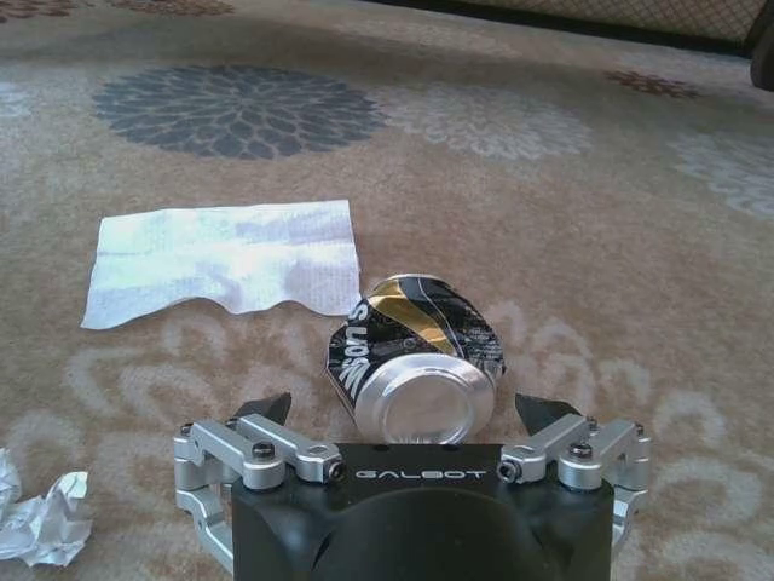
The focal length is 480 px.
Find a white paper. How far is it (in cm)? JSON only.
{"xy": [227, 259], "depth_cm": 33.6}
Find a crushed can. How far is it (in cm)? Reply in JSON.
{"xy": [414, 358], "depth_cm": 21.9}
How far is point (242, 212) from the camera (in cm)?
36.6
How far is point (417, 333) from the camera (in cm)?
23.6
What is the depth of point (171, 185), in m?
0.44
